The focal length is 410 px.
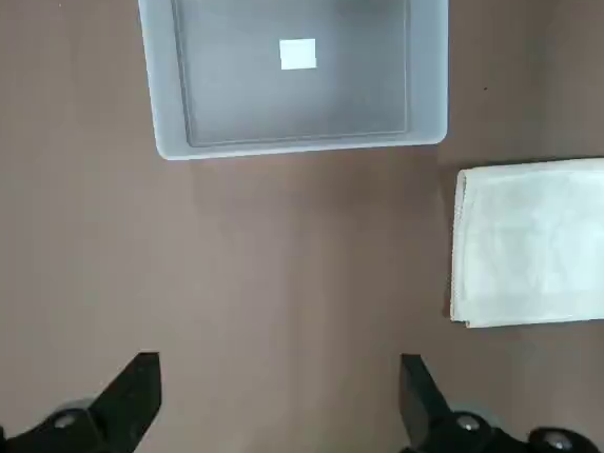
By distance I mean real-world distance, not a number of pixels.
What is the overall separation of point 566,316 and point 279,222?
0.450 meters

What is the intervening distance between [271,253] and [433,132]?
0.268 meters

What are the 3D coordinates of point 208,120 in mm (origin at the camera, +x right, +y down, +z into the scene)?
(-124, -140, 542)

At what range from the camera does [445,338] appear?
24.47 inches

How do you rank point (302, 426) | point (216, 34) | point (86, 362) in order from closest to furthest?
point (216, 34) → point (86, 362) → point (302, 426)

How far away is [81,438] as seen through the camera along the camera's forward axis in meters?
0.090

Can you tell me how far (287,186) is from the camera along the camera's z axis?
56.4cm

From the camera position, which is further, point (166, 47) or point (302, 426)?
point (302, 426)

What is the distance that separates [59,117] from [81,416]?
538 mm

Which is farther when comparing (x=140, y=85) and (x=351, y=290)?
(x=351, y=290)

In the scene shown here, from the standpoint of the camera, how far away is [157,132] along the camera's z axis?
447mm

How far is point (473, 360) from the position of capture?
0.631 meters

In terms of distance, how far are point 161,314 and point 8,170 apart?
0.917 feet

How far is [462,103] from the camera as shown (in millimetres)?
552

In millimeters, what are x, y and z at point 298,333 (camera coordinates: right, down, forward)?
(-5, 159, 608)

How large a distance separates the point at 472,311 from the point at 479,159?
0.222 m

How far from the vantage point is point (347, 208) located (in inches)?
22.58

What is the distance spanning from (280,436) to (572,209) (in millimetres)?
553

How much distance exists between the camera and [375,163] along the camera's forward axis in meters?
0.563

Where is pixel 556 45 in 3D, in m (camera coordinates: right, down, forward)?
(0.340, -0.242, 0.541)

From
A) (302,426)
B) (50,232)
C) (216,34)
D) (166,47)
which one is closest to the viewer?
(166,47)

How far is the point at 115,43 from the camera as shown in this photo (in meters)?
0.516

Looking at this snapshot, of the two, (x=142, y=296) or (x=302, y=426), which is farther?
(x=302, y=426)
